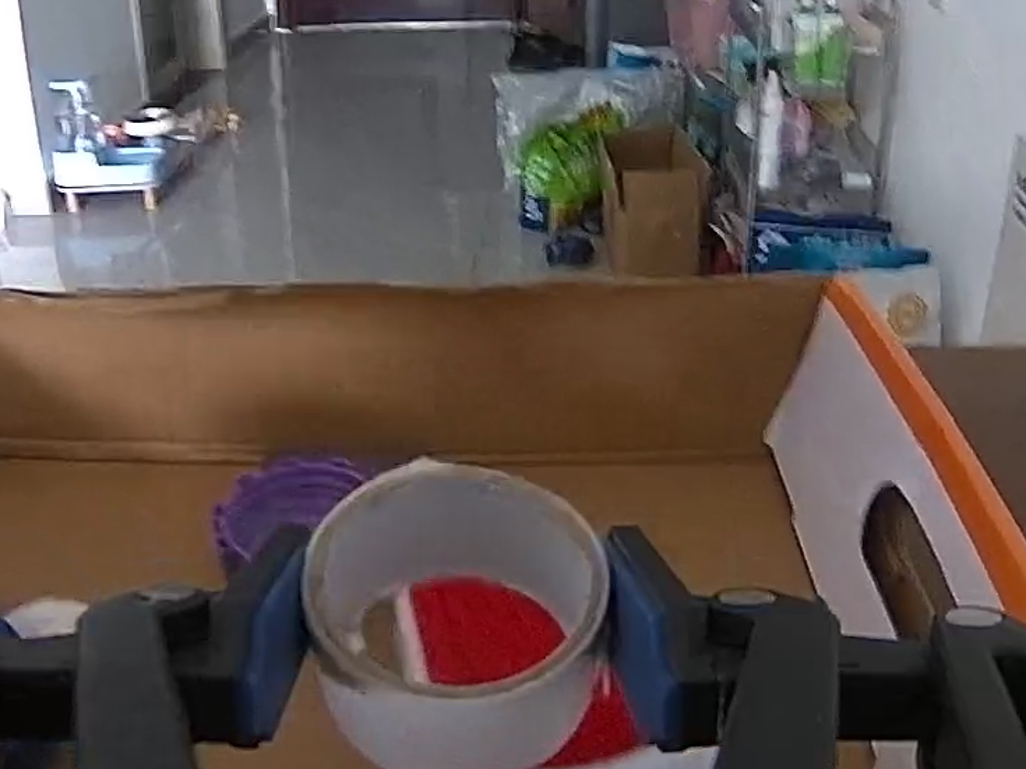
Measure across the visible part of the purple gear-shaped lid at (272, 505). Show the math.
Real size ≈ 4.8 cm
Endpoints: (214, 538), (354, 459)
Size in pixels = √((354 - 214)² + (538 - 459)²) = 161 px
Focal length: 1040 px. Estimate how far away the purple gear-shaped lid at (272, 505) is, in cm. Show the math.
Depth = focal length · real size / size in pixels = 1040 · 4.8 / 161 = 31.0 cm
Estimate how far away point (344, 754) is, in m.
0.241
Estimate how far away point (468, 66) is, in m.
3.870
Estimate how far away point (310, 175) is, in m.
2.922
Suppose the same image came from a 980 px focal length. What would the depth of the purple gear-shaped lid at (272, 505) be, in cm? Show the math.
Depth = focal length · real size / size in pixels = 980 · 4.8 / 161 = 29.2 cm
